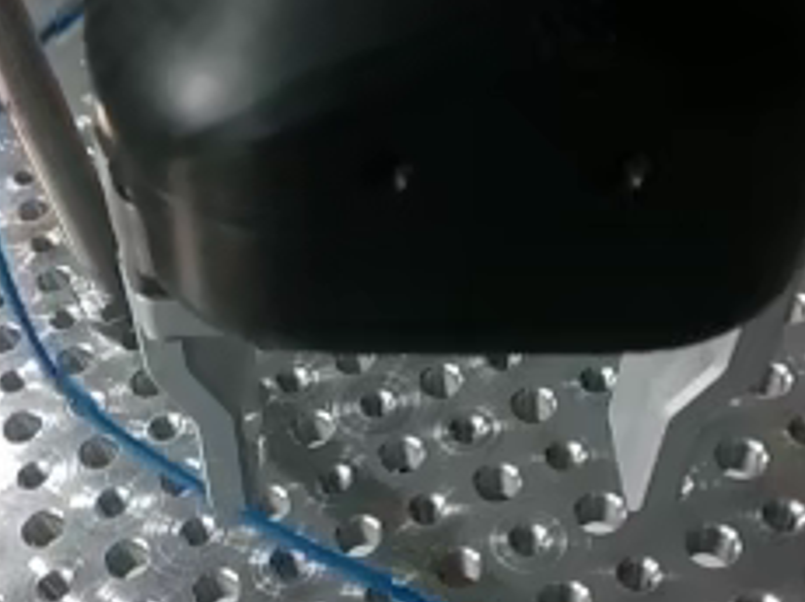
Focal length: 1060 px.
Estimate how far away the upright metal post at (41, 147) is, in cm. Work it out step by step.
True size ≈ 1.1 cm
Edge pixels: (24, 156), (75, 132)
Apparent size = √((75 - 24)² + (156 - 132)²) = 56 px
Depth = focal length · true size / apparent size = 1060 · 1.1 / 56 = 20.8 cm
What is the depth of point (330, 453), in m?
0.212
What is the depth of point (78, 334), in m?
0.244
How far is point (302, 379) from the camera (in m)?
0.226
